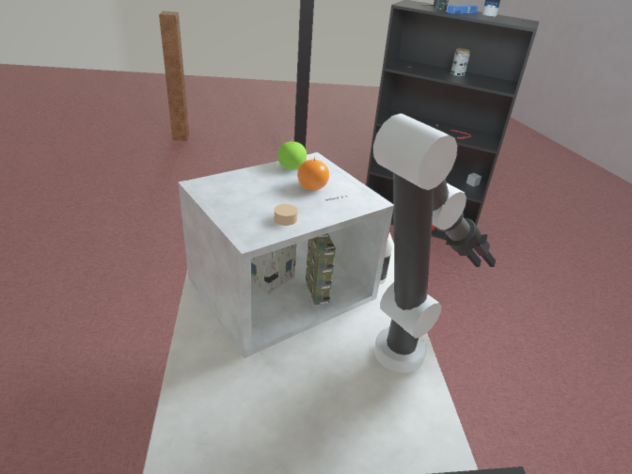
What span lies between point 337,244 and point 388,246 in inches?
5.87

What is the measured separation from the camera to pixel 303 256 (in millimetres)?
1357

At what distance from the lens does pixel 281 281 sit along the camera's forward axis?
4.058 ft

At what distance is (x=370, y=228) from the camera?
1.162 meters

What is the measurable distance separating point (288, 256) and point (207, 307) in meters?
0.235

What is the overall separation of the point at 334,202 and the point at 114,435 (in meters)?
1.310

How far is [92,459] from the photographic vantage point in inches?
66.66

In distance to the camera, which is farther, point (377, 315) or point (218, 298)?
point (377, 315)

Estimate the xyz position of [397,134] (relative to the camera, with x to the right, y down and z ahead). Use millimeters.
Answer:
(125, -158, 722)

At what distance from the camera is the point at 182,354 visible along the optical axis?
1.063 m

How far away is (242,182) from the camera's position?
1127mm

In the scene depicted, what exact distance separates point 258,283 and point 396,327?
389mm

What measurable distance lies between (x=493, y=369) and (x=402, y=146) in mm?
1737

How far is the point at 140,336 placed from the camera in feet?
7.120

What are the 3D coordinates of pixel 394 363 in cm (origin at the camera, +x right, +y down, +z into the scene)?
(17.3, 27.9, 103.7)

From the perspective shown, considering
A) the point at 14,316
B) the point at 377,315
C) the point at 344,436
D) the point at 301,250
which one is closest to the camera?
the point at 344,436

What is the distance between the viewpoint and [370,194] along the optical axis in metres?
1.125

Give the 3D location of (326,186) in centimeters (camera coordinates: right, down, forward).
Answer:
(2.7, -12.1, 114.2)

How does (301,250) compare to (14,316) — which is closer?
(301,250)

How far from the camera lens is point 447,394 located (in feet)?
3.317

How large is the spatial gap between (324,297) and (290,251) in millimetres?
146

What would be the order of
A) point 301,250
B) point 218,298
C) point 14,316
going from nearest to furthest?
point 218,298 → point 301,250 → point 14,316
